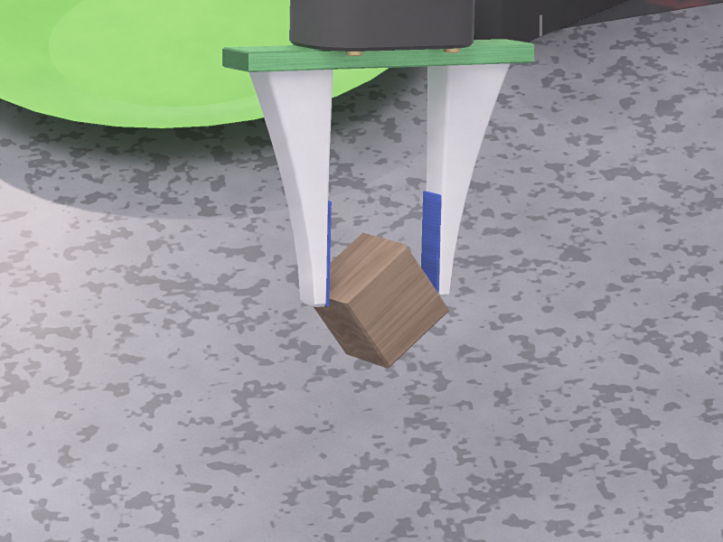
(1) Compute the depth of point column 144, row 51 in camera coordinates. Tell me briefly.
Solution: 134 cm from the camera.
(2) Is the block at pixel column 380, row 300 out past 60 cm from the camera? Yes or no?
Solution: yes
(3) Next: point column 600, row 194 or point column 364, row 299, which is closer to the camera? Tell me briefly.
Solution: Pretty sure it's point column 364, row 299.
